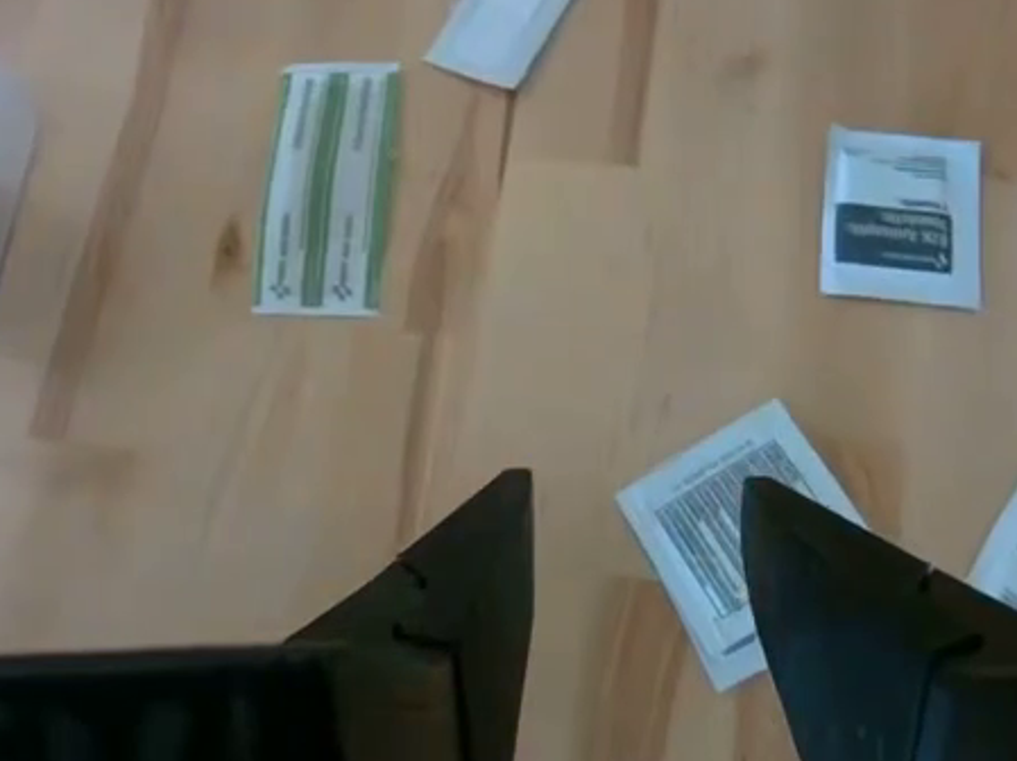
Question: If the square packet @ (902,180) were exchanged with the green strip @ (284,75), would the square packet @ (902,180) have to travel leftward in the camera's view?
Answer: yes

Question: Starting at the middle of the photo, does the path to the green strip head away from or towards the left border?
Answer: towards

